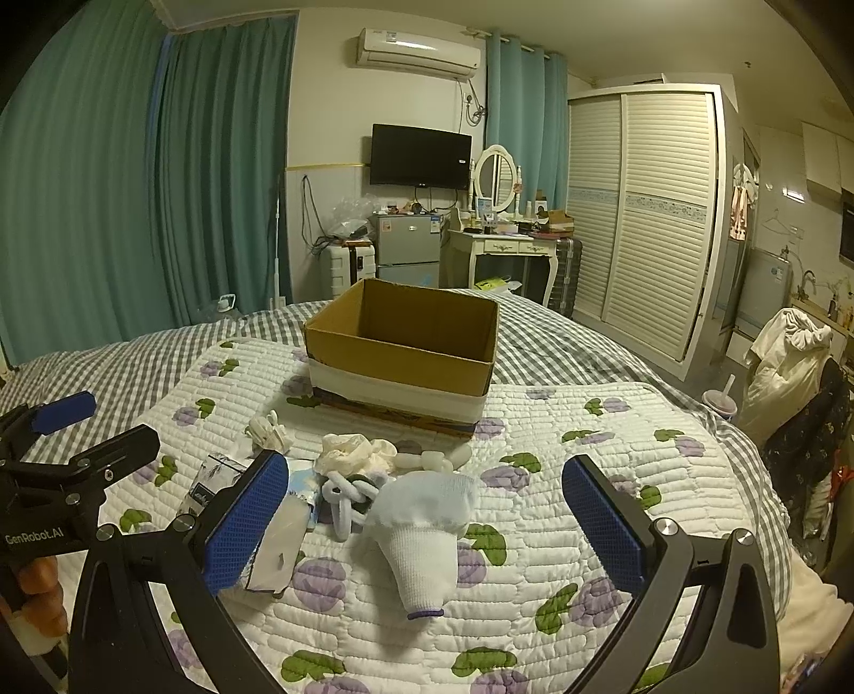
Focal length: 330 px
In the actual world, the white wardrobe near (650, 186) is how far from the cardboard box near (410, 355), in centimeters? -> Roughly 233.1 centimeters.
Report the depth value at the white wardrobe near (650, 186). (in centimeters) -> The camera is 163.2 centimeters from the white wardrobe near (650, 186).
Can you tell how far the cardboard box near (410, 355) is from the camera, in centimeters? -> About 33.8 centimeters from the camera.
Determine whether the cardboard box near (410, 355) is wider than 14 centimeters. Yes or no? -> Yes.
